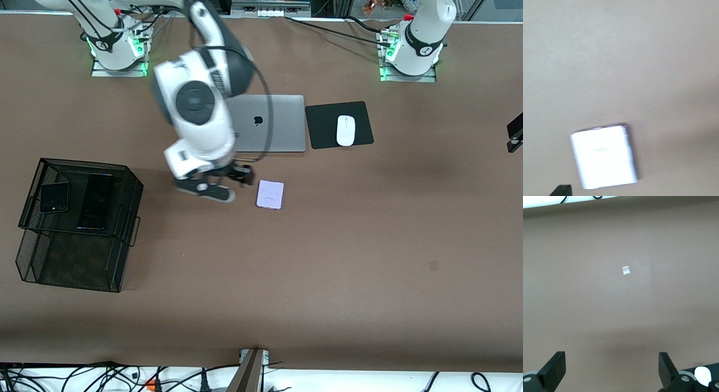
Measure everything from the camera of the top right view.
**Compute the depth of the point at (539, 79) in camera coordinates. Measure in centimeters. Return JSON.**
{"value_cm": 38.9}

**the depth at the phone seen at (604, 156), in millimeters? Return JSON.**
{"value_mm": 385}

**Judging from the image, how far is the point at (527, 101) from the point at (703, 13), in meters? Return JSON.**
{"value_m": 0.270}

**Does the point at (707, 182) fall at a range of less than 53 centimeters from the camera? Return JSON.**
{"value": true}

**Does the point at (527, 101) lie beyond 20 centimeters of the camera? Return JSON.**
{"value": true}

